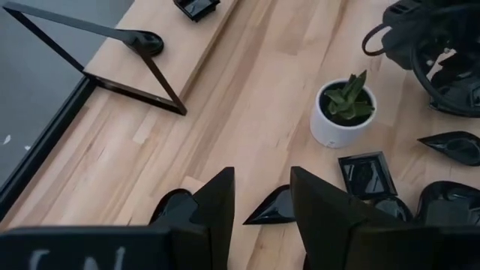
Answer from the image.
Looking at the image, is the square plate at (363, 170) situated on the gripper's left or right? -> right
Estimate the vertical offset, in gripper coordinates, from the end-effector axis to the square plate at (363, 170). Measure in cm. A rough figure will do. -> down: 10 centimetres
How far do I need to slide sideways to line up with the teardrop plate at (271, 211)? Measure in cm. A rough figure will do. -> right: 3 centimetres
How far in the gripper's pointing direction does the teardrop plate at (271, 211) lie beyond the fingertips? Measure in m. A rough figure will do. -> 0.18 metres
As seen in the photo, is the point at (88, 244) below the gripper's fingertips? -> yes
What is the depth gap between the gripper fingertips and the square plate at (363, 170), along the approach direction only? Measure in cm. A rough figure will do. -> 21 centimetres
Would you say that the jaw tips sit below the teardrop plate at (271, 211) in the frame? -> no
